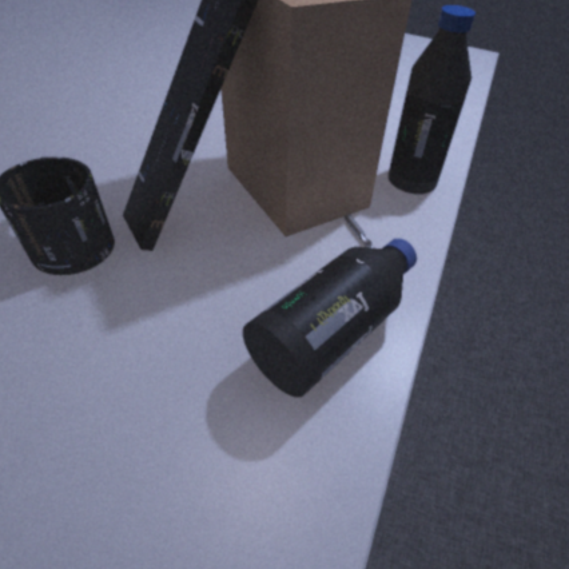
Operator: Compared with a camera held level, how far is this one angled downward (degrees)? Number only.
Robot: 47
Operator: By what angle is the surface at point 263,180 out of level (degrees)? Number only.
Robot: 90
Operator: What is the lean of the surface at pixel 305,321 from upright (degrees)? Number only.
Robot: 77
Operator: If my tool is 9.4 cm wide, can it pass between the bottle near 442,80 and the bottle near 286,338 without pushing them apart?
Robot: Yes
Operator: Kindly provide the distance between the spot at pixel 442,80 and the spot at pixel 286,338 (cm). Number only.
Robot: 29.5
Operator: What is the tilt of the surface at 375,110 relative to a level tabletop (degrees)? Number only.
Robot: 90
